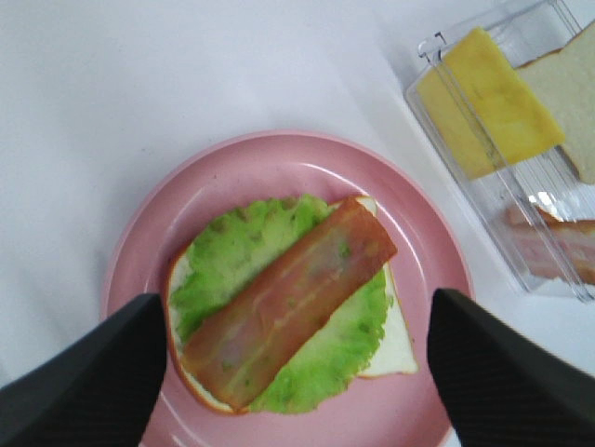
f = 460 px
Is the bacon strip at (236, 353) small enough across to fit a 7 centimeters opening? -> yes
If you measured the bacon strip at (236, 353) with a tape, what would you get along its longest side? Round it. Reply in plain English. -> Best guess, 12 centimeters.
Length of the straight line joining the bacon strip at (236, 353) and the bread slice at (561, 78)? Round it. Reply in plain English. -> They're about 30 centimeters apart.
